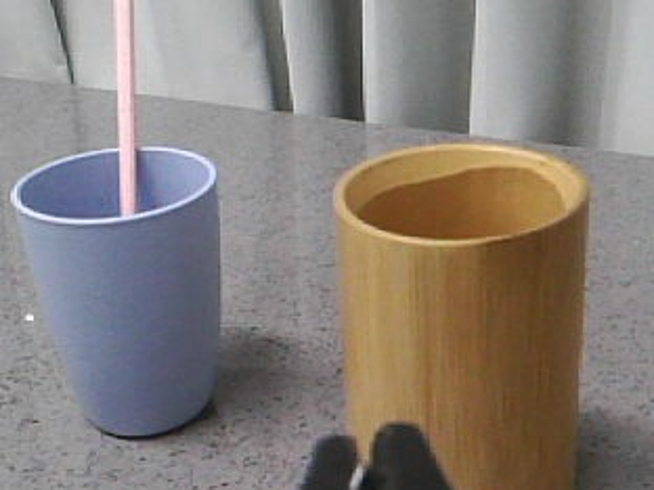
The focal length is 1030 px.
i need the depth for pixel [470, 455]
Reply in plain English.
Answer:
The z-distance from the camera to pixel [470, 455] is 31.9 cm.
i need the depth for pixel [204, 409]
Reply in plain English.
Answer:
The z-distance from the camera to pixel [204, 409] is 44.6 cm.
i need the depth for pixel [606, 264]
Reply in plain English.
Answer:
The z-distance from the camera to pixel [606, 264] is 55.0 cm.
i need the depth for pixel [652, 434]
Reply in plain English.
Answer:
The z-distance from the camera to pixel [652, 434] is 41.5 cm.
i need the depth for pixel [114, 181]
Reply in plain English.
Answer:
The z-distance from the camera to pixel [114, 181] is 44.4 cm.
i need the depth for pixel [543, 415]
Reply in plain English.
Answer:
The z-distance from the camera to pixel [543, 415] is 32.0 cm.
